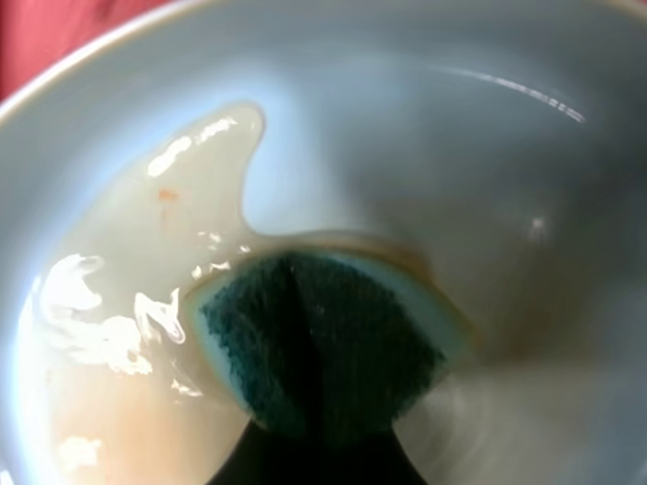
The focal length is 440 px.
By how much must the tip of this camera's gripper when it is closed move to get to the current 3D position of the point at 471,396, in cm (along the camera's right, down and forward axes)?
(3.5, 0.1, 0.4)

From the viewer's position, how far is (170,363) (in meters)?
0.090

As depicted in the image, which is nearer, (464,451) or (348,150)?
(348,150)

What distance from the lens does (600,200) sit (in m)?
0.085

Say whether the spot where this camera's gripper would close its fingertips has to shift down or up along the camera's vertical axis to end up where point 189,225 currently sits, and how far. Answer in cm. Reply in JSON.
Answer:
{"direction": "up", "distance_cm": 3.7}

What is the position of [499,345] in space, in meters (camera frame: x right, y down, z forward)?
(0.038, 0.022, 0.095)

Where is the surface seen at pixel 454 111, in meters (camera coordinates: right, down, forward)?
(0.023, -0.023, 0.077)

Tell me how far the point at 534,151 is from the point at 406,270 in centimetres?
3.3

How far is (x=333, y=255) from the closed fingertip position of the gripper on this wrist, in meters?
0.034

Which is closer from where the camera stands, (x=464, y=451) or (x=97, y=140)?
(x=97, y=140)

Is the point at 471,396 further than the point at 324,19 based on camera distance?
Yes

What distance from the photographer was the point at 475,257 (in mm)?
88

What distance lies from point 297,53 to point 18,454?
9.6 centimetres

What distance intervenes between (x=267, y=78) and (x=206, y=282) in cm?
4.0

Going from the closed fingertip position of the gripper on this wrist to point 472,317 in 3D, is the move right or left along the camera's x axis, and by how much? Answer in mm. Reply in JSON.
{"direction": "right", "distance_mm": 33}

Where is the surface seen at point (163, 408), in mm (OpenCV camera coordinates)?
(-34, 35, 92)

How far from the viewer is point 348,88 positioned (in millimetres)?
74

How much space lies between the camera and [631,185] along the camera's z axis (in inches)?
3.32

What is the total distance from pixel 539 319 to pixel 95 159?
0.092 metres

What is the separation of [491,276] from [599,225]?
0.92 inches

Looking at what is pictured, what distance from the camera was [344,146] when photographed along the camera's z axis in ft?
0.256

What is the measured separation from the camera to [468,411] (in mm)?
100

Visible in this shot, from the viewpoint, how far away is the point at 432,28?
0.072 metres

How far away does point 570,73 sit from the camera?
7.6cm
